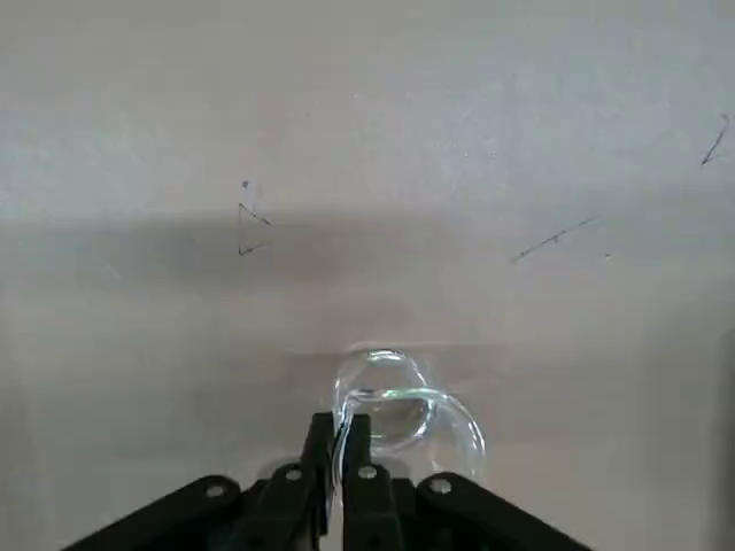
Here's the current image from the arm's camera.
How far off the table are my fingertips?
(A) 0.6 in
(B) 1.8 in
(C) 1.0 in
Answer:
B
